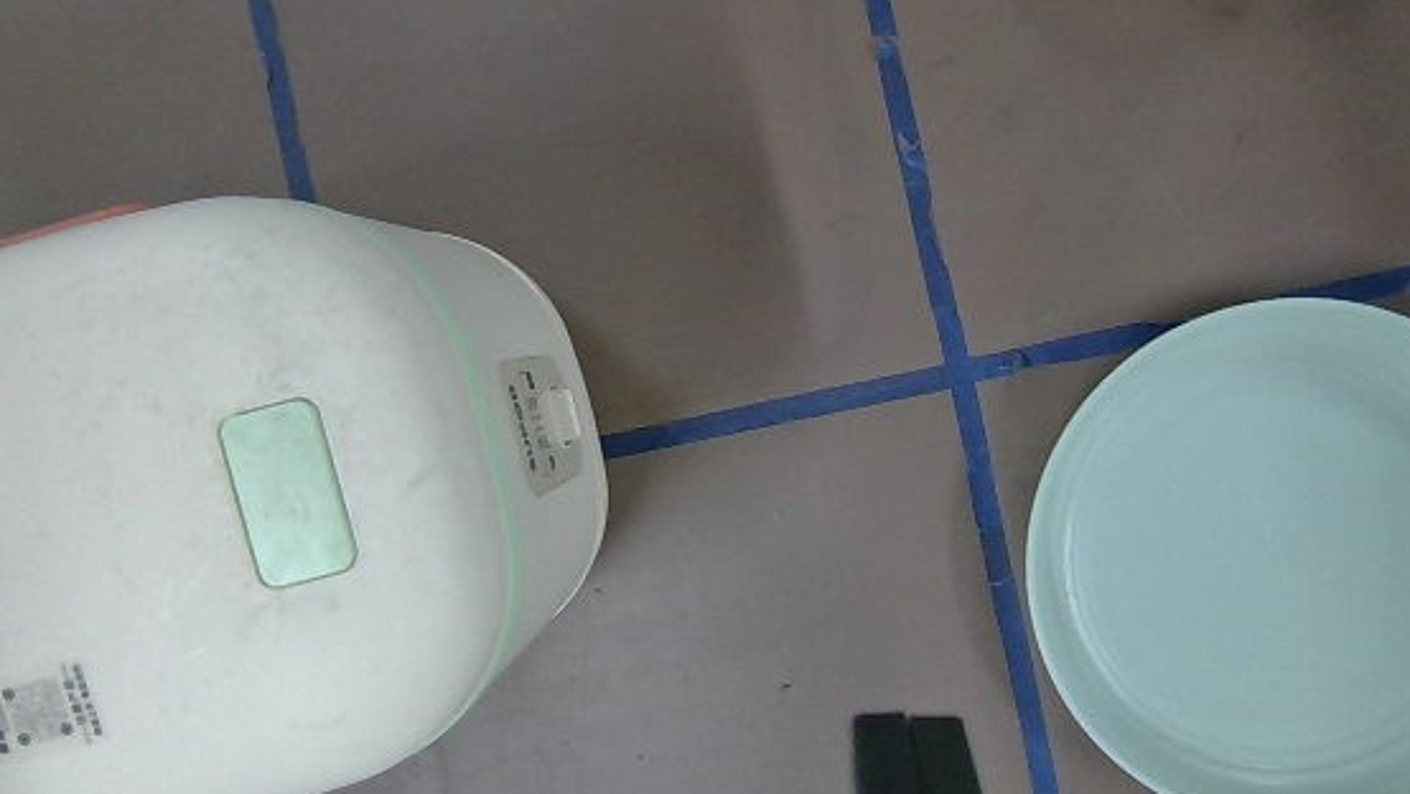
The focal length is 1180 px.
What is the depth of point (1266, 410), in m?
0.457
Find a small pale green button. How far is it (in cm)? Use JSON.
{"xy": [286, 482], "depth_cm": 29.6}
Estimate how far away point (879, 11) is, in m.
0.467
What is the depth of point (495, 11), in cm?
47.7
